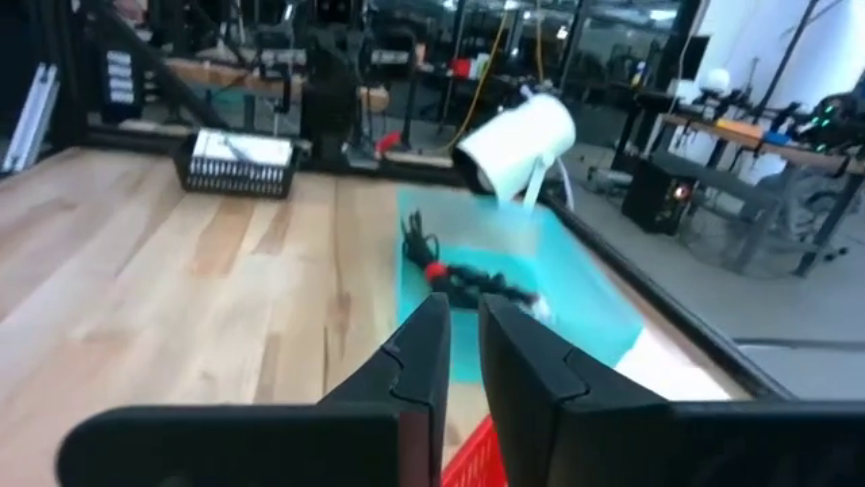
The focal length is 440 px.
Input: Looking at the picture, what's the actual width of the white cylindrical roll seen at [530, 134]? (in mm) Answer in a sentence.
Output: It's about 90mm across.
Input: How long is the white cylindrical roll seen at [530, 134]? (in mm) Tell me briefly.
Output: Estimated 170mm.
Input: Give the depth of the black basket seen at [235, 177] relative to the camera. (in mm) Tell me briefly.
Output: 554mm or so.
